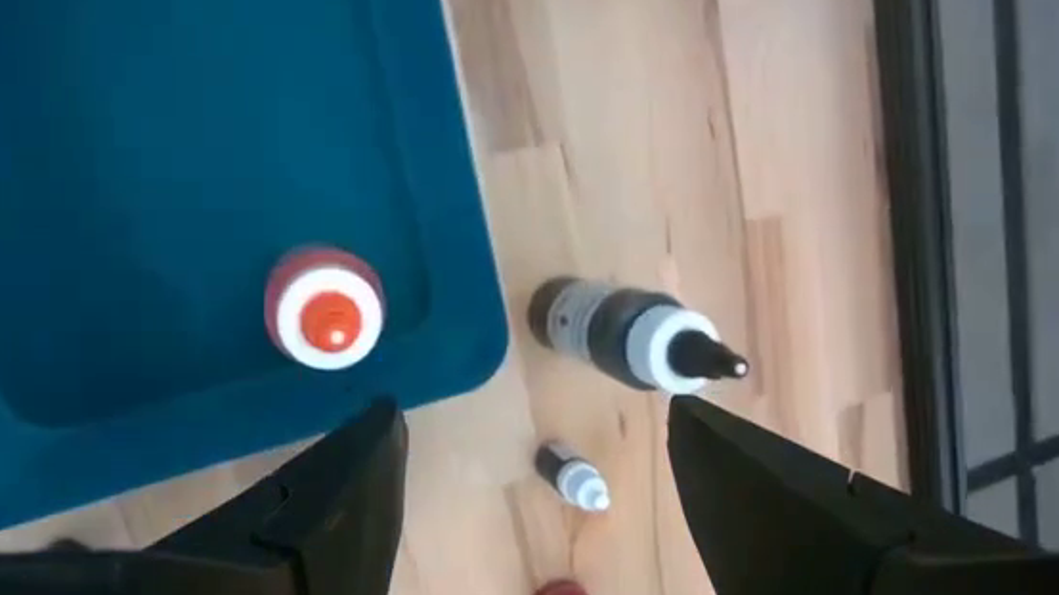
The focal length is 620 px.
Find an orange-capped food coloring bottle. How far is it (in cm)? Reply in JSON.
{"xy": [322, 287], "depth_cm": 15.7}
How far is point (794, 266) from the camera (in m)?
0.325
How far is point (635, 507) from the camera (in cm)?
31.4
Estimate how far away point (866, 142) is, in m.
0.328
